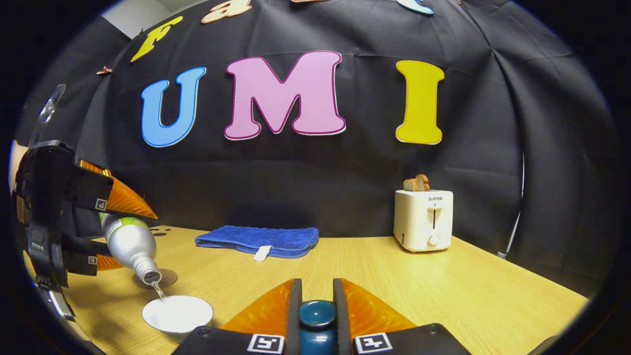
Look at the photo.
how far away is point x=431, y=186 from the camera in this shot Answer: about 62.1 cm
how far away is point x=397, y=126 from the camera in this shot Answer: about 60.4 cm
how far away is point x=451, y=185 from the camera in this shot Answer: about 58.0 cm
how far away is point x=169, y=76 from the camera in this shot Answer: about 60.8 cm
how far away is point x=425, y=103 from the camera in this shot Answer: about 56.4 cm
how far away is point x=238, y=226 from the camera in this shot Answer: about 70.8 cm
